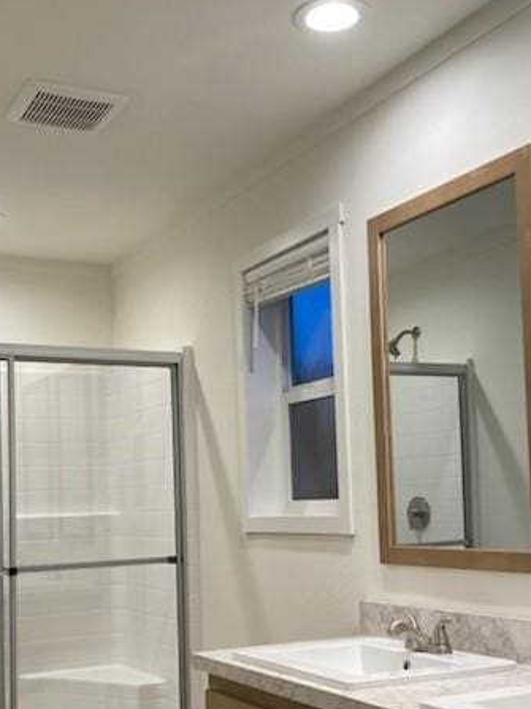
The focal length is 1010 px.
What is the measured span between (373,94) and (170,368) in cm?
161

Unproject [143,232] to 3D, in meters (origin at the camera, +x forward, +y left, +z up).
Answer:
(4.62, 0.55, 0.55)

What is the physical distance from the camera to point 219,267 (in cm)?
408

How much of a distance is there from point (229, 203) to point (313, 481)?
1.19 m

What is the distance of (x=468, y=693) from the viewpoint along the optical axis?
2053 mm

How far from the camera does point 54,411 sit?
407 cm

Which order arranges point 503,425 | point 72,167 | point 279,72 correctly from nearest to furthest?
point 503,425 < point 279,72 < point 72,167

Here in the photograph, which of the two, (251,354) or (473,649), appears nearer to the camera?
(473,649)

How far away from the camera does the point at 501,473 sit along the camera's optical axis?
2.57m

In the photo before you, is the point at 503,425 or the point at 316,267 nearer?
the point at 503,425

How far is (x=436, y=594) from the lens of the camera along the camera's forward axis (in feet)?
9.10

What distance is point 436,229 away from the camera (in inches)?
113

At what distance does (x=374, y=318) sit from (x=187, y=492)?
4.91 feet

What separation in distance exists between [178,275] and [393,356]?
167 cm

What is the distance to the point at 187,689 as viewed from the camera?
412 cm

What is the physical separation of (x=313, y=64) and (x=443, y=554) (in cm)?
145

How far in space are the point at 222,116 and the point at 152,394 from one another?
136cm

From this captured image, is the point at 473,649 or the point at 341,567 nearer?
the point at 473,649

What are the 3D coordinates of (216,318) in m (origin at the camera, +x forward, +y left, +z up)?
(4.10, 0.20, 0.14)

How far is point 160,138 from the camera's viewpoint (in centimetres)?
352

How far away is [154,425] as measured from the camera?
4.27 m

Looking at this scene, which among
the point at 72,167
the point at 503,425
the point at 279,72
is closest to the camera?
the point at 503,425

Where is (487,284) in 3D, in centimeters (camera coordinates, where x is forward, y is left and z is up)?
(269, -58, 18)
